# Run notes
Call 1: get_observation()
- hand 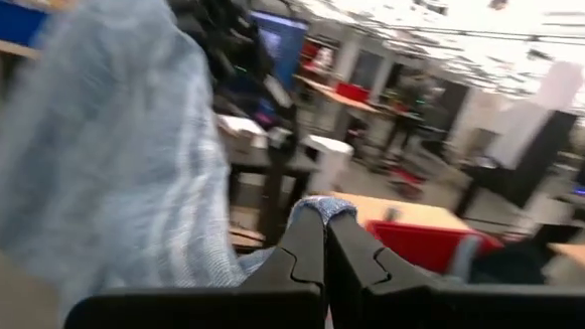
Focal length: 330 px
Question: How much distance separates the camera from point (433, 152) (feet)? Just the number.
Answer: 12.1

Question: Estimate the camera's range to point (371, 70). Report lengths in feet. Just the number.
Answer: 14.5

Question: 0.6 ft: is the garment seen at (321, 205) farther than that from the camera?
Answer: Nope.

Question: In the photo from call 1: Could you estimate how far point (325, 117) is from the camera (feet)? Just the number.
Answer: 14.4

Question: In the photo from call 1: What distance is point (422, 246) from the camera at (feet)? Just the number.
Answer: 3.0

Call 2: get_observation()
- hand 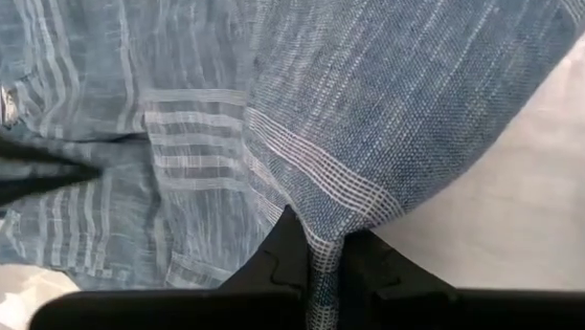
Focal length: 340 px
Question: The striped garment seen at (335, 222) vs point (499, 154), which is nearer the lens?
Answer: striped garment seen at (335, 222)

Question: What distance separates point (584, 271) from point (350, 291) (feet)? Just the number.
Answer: 0.6

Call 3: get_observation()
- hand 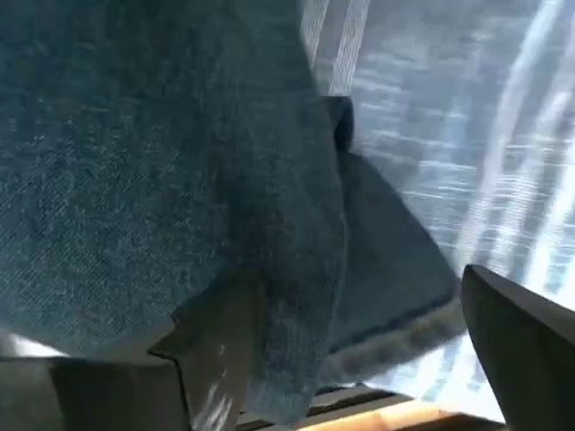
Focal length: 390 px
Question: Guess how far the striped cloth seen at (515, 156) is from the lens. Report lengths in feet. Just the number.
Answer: 0.5

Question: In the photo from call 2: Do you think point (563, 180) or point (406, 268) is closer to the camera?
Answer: point (406, 268)

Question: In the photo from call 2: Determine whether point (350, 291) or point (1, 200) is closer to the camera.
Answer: point (350, 291)

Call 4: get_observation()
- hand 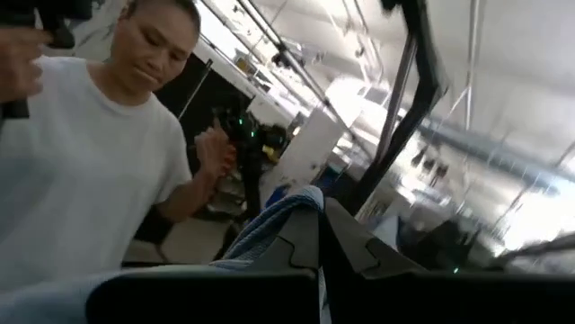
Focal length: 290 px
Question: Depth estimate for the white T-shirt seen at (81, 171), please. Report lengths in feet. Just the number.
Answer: 1.5

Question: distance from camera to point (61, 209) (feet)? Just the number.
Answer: 1.5

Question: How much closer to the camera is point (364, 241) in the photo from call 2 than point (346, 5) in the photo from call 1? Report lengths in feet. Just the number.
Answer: 13.3

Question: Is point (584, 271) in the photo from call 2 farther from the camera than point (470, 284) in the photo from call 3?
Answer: Yep.

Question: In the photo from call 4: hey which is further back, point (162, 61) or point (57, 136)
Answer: point (162, 61)

